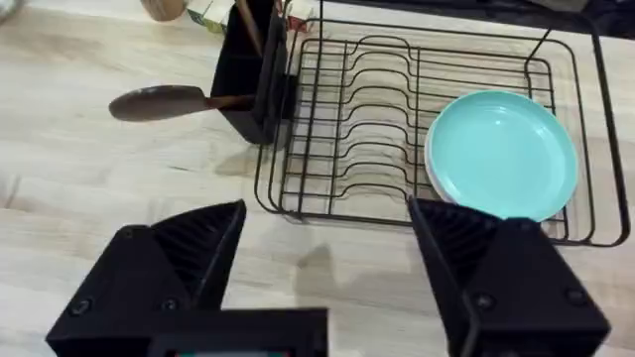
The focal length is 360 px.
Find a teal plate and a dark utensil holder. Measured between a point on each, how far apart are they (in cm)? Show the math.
Teal plate: pixel (501, 157), depth ≈ 45.8 cm
Dark utensil holder: pixel (250, 73), depth ≈ 45.5 cm
Gap across the image ≈ 33.3 cm
Depth gap = 45.8 - 45.5 = 0.3 cm
Total distance = √(gap across the image² + depth gap²) = √(33.3² + 0.3²) = 33.3 cm
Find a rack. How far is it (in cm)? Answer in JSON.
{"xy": [378, 73], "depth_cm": 54.9}
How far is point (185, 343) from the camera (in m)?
0.100
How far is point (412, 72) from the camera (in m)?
0.550
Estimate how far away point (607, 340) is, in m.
0.429
